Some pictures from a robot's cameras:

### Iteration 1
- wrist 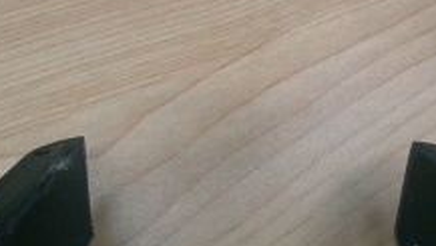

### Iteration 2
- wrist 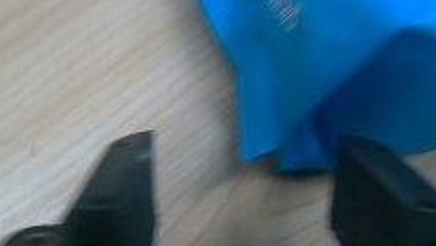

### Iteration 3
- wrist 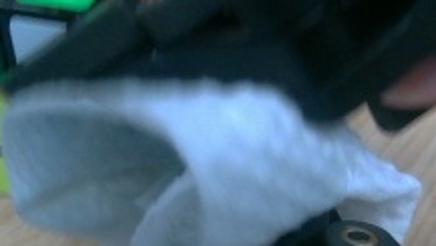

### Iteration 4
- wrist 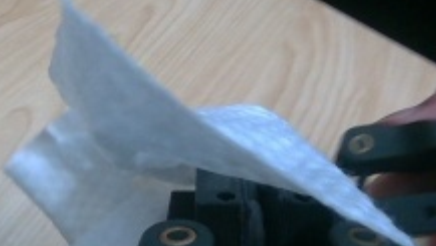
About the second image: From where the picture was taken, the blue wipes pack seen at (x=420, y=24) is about 3.3 in away.
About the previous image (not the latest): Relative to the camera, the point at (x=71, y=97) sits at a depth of 2.9 in.
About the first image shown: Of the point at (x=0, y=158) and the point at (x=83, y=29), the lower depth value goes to the point at (x=0, y=158).
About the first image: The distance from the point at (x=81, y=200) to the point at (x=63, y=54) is 2.3 in.
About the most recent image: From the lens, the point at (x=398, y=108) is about 13.2 in away.
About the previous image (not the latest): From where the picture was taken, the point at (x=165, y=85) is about 2.8 in away.
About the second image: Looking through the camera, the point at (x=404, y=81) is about 3.7 in away.
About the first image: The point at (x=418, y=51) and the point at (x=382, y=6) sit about 0.8 in from each other.
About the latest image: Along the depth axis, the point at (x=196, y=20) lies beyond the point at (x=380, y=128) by 8.1 in.
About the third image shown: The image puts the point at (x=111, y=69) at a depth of 2.8 in.
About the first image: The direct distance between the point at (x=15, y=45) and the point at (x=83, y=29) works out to 0.8 in.
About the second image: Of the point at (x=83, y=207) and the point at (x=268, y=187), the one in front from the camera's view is the point at (x=83, y=207).
